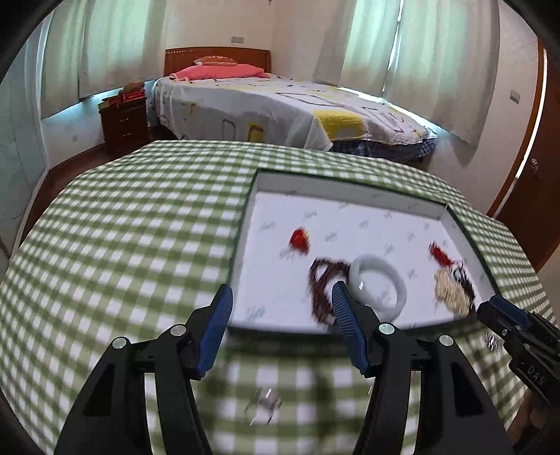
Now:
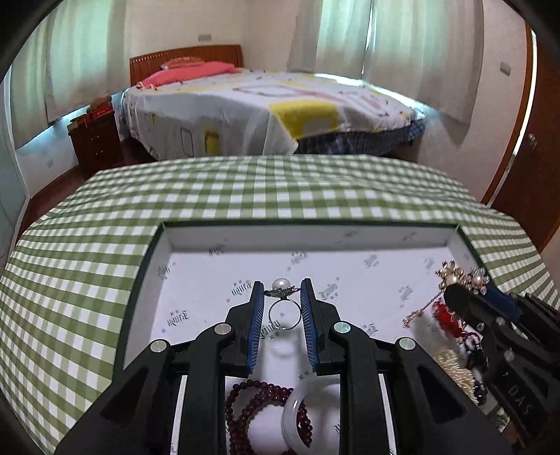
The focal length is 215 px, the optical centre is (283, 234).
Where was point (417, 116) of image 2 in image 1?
[429, 135]
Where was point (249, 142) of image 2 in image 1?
[292, 138]
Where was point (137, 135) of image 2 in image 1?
[167, 123]
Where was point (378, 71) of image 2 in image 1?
[398, 92]
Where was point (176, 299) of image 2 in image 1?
[265, 217]
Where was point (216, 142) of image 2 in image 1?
[260, 136]
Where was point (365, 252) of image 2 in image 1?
[384, 210]
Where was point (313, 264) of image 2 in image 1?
[351, 210]
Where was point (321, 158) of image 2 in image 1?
[350, 156]
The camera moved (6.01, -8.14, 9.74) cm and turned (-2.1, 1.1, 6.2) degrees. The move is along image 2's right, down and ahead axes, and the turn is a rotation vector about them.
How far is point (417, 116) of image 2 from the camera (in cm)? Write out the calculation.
Match in image 1: (429, 135)
Lens distortion: too large to triangulate
Depth by eye: about 108.5 cm
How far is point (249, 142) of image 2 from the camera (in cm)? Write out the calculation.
Match in image 1: (292, 138)
Lens distortion: too large to triangulate
Depth by eye: about 43.7 cm
